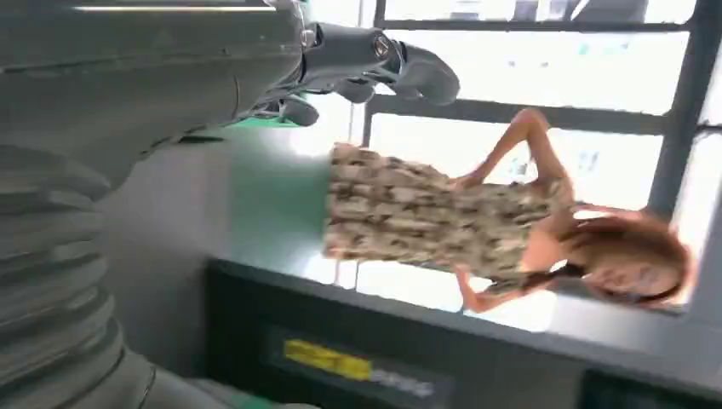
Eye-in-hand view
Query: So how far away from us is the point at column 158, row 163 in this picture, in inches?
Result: Close to 13.0 inches.
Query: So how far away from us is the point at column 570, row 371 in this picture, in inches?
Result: Close to 11.6 inches.
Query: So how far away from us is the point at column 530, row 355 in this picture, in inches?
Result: Close to 11.9 inches.
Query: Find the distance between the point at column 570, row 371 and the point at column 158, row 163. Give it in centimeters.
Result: It comes to 39.9 centimeters.
